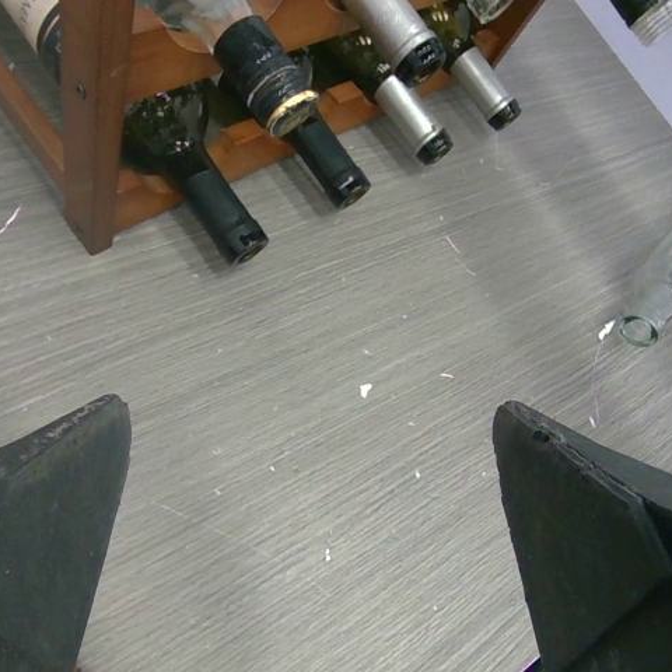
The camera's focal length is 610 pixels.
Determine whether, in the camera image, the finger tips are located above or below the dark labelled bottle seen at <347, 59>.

Below.

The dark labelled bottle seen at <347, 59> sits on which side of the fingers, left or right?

Right.

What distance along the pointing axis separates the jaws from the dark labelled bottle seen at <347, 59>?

Around 374 mm.

